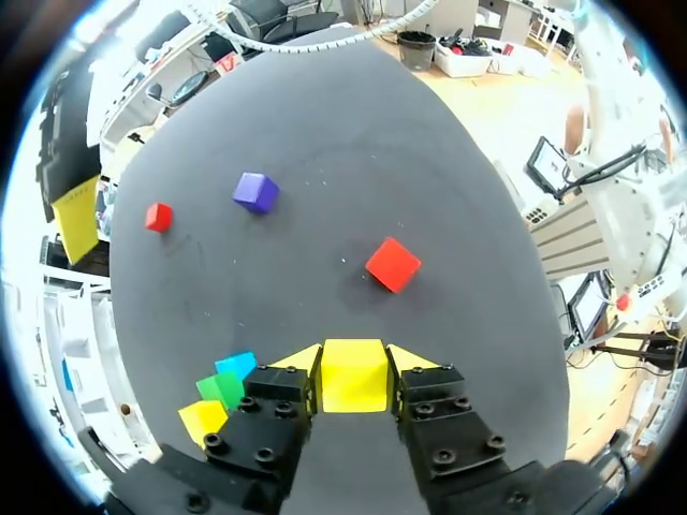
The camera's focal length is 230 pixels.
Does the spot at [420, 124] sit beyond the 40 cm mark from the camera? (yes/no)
no
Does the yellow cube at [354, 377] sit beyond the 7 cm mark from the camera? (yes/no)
yes
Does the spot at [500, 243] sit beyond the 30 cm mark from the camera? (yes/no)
no
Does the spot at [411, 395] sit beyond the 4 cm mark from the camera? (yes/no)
yes
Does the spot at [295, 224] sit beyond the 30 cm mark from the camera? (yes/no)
no
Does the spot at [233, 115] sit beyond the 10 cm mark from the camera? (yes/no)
yes
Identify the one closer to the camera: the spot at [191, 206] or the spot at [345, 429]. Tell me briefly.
Should be the spot at [345, 429].
